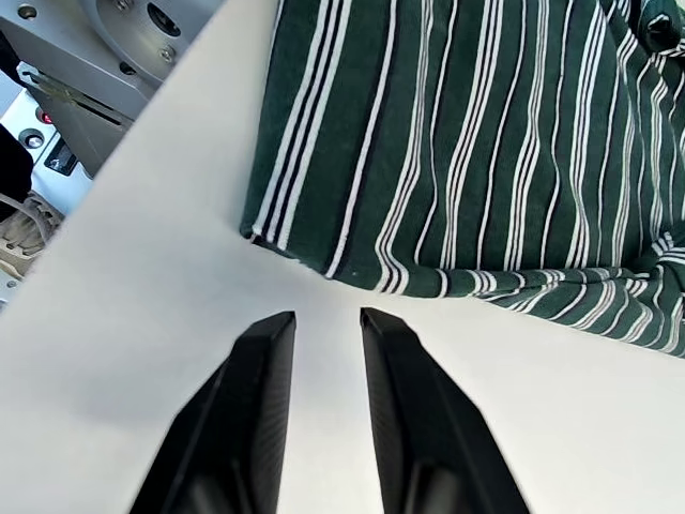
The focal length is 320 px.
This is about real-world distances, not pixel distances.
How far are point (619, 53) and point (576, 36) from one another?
65 mm

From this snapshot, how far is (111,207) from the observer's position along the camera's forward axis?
10.7 centimetres

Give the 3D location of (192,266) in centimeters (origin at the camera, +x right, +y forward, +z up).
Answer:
(-5.3, 11.5, 0.5)

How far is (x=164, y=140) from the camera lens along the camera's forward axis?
113mm

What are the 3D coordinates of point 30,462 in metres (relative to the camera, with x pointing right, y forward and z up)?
(-0.091, 0.093, -0.054)

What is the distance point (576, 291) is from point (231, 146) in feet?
0.613

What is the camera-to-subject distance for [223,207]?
11.9 centimetres

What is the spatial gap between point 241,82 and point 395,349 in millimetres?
114

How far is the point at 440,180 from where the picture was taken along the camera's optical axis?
0.506 ft

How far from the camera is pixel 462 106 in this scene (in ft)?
0.528

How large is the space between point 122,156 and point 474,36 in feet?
0.555

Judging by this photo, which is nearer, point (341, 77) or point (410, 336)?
point (410, 336)

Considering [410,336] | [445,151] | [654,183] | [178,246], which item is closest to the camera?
[410,336]

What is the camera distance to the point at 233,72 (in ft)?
0.398

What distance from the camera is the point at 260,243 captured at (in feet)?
0.400

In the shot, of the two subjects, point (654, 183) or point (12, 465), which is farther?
point (654, 183)

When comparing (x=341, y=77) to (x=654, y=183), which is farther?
(x=654, y=183)

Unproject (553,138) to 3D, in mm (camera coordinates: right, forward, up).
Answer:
(124, 188, 81)

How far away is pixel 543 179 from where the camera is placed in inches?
7.10

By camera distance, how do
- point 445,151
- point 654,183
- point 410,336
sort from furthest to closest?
point 654,183
point 445,151
point 410,336

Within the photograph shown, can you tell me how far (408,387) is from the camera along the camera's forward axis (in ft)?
0.211

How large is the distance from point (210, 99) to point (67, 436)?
0.394 feet

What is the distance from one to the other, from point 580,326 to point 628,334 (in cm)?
4.6
